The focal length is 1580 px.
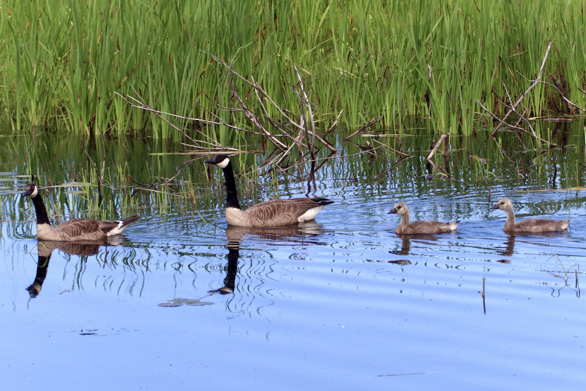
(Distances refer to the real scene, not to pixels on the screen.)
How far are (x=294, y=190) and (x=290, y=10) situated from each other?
9.86 m

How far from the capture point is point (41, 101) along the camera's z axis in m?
33.1

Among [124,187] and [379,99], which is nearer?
[124,187]

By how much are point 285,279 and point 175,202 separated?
8.29 m

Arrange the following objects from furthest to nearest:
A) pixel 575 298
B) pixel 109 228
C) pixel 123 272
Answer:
pixel 109 228 → pixel 123 272 → pixel 575 298

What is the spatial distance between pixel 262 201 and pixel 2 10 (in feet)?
48.0

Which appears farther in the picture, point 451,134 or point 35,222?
point 451,134

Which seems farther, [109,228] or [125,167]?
[125,167]

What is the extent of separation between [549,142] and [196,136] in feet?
25.3

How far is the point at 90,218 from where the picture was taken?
21.7 metres

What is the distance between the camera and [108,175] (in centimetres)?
2678

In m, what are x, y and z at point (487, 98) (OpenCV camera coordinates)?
(3.92, -1.94, 31.77)

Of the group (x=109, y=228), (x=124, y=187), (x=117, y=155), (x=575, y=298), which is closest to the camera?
(x=575, y=298)

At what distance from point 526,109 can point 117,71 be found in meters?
8.36

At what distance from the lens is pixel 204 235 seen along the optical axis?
1944 centimetres

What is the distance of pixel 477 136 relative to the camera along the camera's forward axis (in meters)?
32.7

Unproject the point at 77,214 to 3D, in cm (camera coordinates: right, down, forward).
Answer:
(-300, 27, 2202)

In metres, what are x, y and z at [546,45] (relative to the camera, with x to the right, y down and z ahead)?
(5.22, -3.09, 32.47)

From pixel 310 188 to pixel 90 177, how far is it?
3739 mm

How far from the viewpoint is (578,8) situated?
1292 inches

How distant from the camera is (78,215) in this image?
22.0m

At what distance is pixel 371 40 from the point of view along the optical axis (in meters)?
32.9

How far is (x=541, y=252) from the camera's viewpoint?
1644 cm
